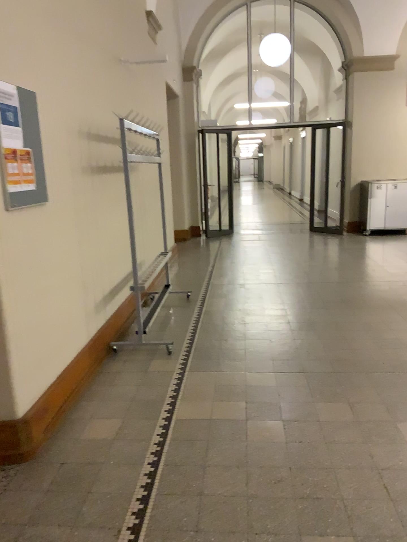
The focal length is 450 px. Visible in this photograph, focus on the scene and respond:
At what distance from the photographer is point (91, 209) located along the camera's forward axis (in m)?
3.35

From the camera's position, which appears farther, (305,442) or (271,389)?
(271,389)

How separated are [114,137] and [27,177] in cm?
173

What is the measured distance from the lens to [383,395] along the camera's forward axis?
2713 mm

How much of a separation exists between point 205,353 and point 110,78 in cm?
245

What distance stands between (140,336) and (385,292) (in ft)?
8.81

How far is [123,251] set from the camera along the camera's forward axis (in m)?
4.31

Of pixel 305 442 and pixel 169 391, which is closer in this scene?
pixel 305 442

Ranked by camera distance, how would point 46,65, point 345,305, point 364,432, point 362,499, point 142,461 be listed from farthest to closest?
point 345,305 → point 46,65 → point 364,432 → point 142,461 → point 362,499

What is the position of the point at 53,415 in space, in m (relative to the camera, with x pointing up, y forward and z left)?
(-0.83, 2.51, 0.83)

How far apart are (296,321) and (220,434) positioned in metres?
1.83

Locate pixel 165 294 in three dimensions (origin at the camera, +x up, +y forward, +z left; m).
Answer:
(-0.32, 4.98, 0.41)

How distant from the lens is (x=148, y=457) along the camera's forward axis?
2.23 m

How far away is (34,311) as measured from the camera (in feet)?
7.86

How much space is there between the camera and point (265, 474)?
2074 mm

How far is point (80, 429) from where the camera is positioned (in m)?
2.50

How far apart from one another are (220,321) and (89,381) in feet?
4.72

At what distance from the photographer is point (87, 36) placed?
329 cm

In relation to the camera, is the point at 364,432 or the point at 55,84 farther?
the point at 55,84

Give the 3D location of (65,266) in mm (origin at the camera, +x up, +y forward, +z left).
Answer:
(-11, 2836, 859)

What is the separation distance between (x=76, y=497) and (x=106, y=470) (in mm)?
200

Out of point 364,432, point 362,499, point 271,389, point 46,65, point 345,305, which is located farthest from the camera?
point 345,305

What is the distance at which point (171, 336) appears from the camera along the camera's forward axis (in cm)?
381
